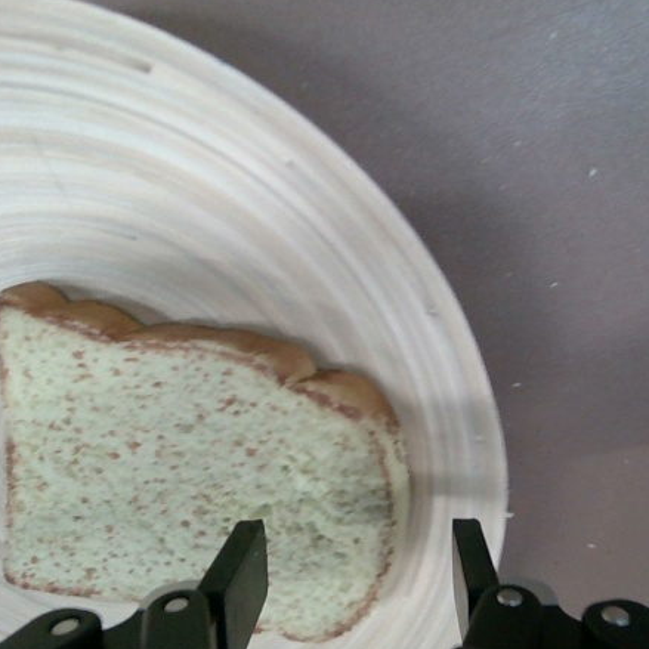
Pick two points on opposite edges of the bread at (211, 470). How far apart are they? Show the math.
Physical size ≈ 13.3 cm
Edge pixels: (6, 430), (407, 508)
Size in pixels = sqrt((407 - 6)^2 + (508 - 430)^2) = 409 px
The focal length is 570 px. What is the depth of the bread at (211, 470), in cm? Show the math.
Depth = focal length * physical size / size in pixels = 570 * 13.3 / 409 = 18.5 cm
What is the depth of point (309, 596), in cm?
19.3
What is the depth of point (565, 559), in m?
0.234
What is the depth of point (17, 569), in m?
0.202
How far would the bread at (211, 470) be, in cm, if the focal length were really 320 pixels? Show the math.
Depth = focal length * physical size / size in pixels = 320 * 13.3 / 409 = 10.4 cm
